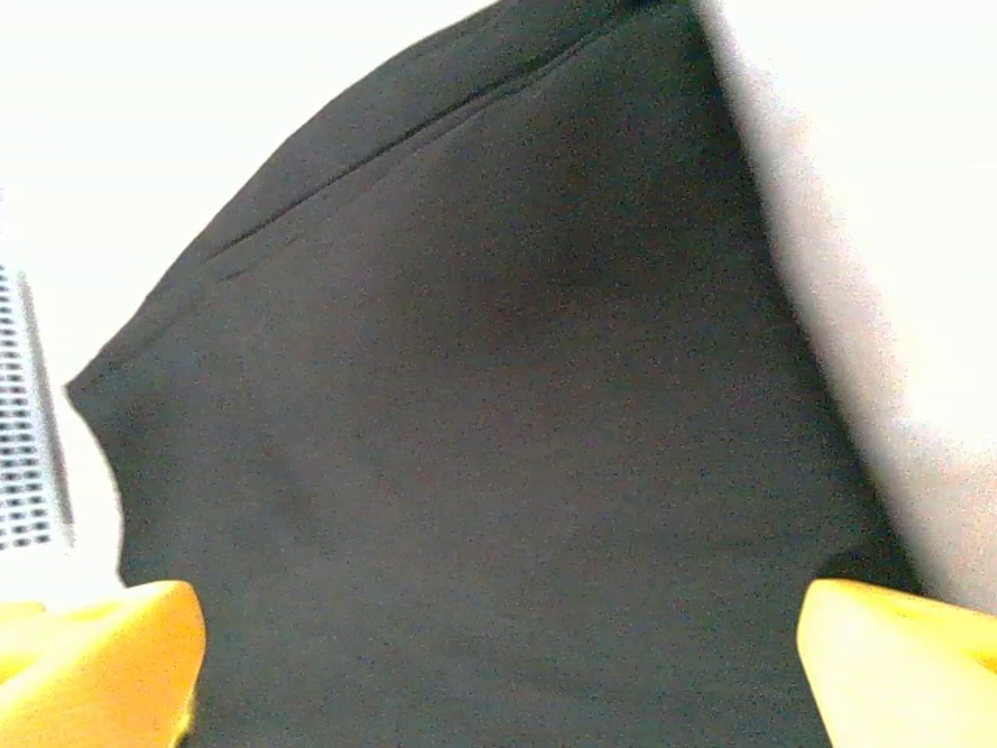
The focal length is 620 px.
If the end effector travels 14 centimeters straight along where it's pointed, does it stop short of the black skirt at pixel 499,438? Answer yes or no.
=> no
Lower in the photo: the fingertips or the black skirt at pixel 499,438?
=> the fingertips
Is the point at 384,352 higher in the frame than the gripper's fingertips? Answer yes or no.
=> yes
